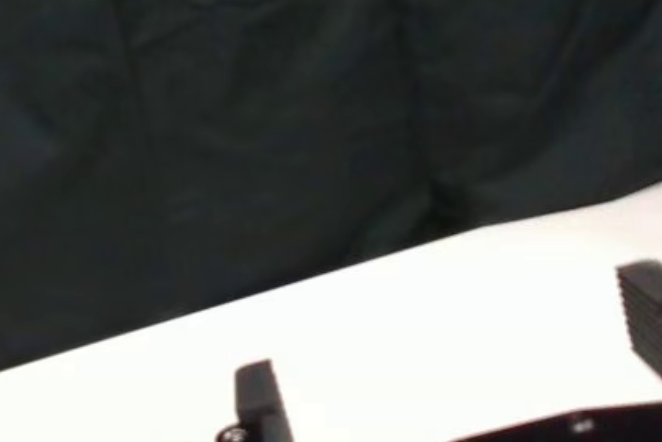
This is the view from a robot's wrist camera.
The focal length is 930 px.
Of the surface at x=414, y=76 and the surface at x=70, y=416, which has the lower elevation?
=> Of the surface at x=414, y=76 and the surface at x=70, y=416, the surface at x=70, y=416 is lower.
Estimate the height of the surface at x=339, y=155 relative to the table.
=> Relative to the table, the height of the surface at x=339, y=155 is 7.1 cm.
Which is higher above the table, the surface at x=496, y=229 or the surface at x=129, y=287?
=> Of the surface at x=496, y=229 and the surface at x=129, y=287, the surface at x=129, y=287 is higher.
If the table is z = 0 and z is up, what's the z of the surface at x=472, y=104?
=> The surface at x=472, y=104 is 8.1 cm above the table.
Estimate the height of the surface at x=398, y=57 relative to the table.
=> Relative to the table, the height of the surface at x=398, y=57 is 12.0 cm.
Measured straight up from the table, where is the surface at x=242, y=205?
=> Measured up from the table, the surface at x=242, y=205 is at 5.9 cm.
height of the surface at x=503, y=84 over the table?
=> Measured up from the table, the surface at x=503, y=84 is at 8.9 cm.
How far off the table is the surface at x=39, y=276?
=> The surface at x=39, y=276 is 5.3 cm above the table.
